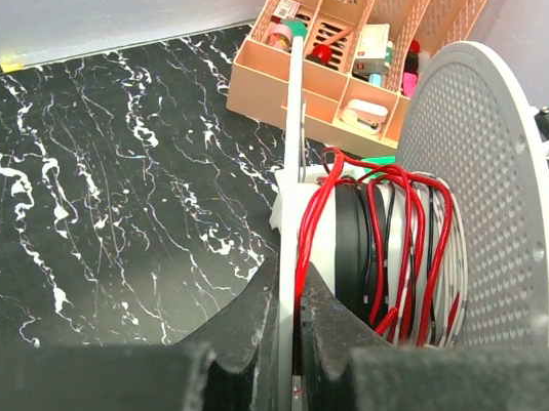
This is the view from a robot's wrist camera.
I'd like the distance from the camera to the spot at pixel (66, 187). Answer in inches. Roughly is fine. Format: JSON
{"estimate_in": 22}
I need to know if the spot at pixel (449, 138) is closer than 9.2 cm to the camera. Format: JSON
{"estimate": false}
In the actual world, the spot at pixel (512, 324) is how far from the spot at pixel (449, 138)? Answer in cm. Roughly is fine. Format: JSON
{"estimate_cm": 8}
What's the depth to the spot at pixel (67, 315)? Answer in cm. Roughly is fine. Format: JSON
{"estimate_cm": 48}
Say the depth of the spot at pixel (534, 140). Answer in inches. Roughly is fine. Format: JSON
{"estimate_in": 4}
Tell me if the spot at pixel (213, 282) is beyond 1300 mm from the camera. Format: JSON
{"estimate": false}
